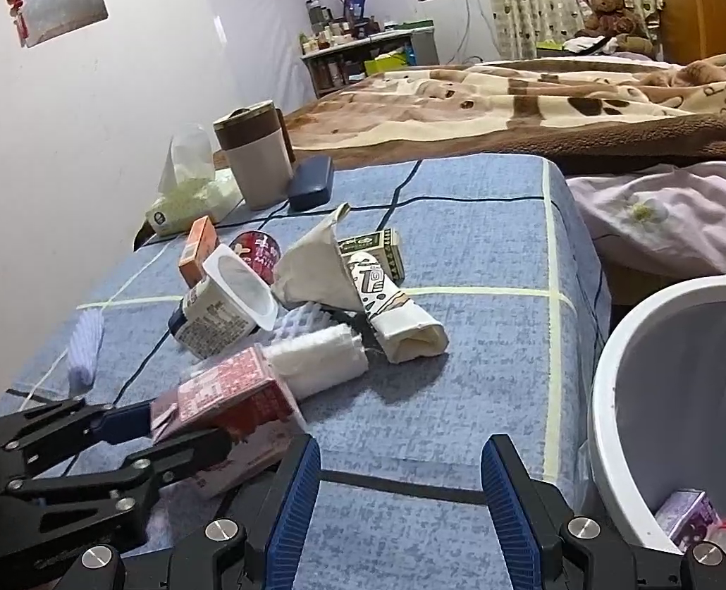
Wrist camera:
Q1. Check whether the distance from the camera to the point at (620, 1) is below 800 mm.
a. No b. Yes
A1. a.

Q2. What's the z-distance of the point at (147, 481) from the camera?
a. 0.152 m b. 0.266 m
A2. a.

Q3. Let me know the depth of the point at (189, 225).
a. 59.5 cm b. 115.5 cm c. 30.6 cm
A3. a.

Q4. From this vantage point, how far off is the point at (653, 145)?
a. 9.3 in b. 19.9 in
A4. b.

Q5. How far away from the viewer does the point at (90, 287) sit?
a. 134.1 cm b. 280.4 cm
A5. a.

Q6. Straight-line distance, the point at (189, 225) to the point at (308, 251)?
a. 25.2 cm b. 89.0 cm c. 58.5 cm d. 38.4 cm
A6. d.

